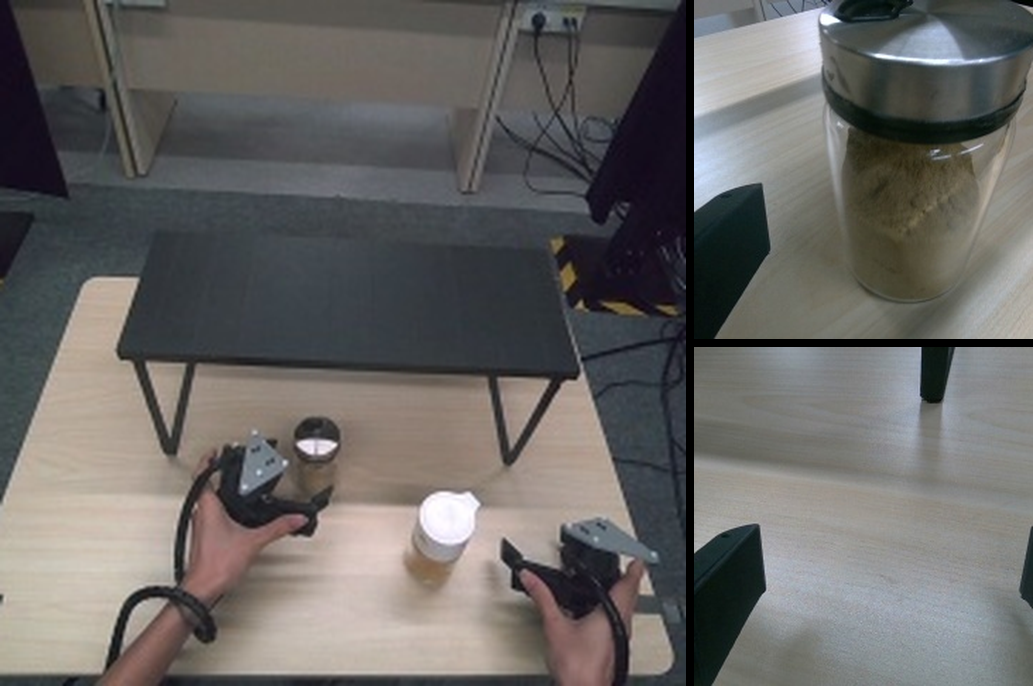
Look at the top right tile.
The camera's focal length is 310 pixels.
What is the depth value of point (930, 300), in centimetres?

16.9 cm

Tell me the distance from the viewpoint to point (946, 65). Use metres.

0.082 m

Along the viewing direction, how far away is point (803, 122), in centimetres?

30.1 cm

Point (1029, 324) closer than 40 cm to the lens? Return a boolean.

True

